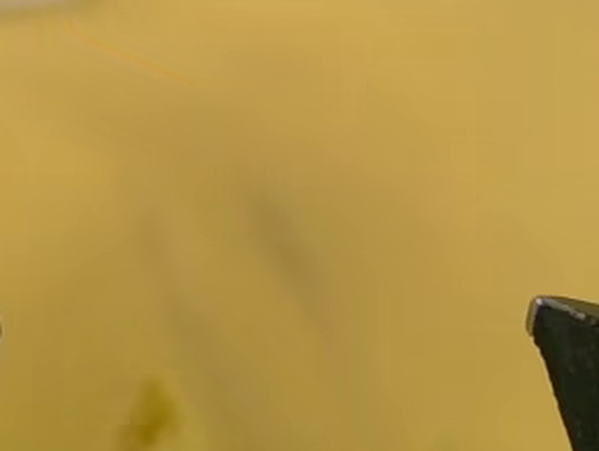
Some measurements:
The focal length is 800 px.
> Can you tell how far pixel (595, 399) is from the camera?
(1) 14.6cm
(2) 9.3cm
2
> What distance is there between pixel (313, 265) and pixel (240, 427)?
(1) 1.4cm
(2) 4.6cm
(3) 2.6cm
2
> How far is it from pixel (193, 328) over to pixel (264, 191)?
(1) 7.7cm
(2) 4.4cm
2
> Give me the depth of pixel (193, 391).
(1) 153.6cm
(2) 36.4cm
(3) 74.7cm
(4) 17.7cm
4
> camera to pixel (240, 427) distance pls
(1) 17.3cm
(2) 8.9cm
1
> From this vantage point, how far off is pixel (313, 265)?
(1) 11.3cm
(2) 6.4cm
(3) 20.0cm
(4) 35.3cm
3
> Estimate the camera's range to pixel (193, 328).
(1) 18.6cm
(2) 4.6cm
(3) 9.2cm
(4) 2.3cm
1
